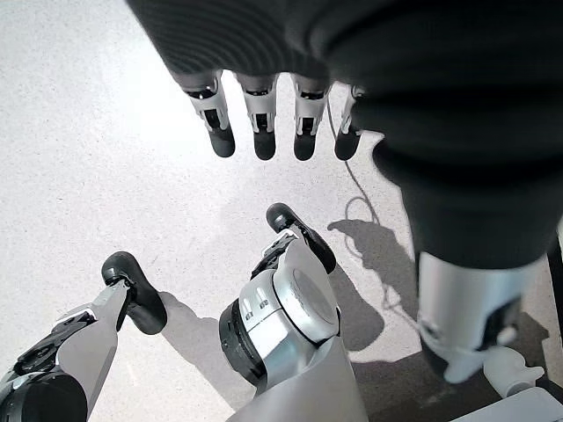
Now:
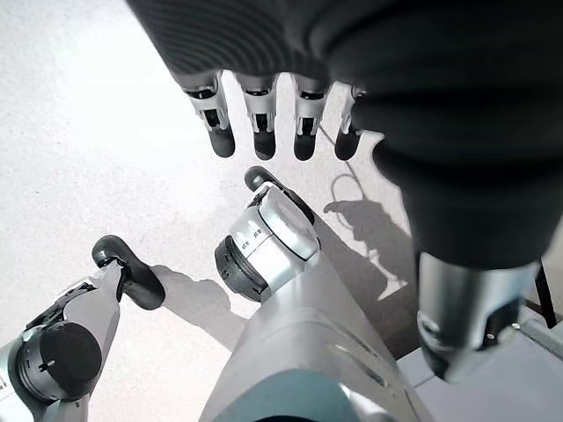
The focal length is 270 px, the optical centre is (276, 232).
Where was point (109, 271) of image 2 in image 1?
[114, 293]
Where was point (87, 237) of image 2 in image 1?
[100, 250]
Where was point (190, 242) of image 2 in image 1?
[201, 269]
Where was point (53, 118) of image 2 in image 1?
[89, 130]
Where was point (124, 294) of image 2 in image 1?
[126, 315]
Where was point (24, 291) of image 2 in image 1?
[28, 294]
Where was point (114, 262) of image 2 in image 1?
[122, 282]
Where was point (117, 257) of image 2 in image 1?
[126, 276]
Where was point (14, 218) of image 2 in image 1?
[33, 221]
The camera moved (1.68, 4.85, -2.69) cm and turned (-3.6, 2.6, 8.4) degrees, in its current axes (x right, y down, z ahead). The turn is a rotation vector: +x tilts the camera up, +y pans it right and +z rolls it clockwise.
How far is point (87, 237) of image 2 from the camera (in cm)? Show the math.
Match in image 1: (100, 250)
Lens distortion: small
Corrected for the turn = (100, 250) rotated by (3.6, -2.6, -8.4) degrees = (86, 260)
Shift in y = 260 - 237 = 23 px
Pixels from centre = 260 - 232 = 28 px
Depth = (focal length * move down - pixels from centre * move ahead) / shift = (270 * 4.85 - 28 * (-2.69)) / 23 = (1309.5 - (-75.32)) / 23 = 1384.82 / 23 = 60.2 cm
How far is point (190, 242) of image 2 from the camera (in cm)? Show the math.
Match in image 1: (201, 269)
Lens distortion: small
Corrected for the turn = (201, 269) rotated by (3.6, -2.6, -8.4) degrees = (193, 264)
Shift in y = 264 - 242 = 22 px
Pixels from centre = 264 - 232 = 32 px
Depth = (focal length * move down - pixels from centre * move ahead) / shift = (270 * 4.85 - 32 * (-2.69)) / 22 = (1309.5 - (-86.08)) / 22 = 1395.58 / 22 = 63.4 cm
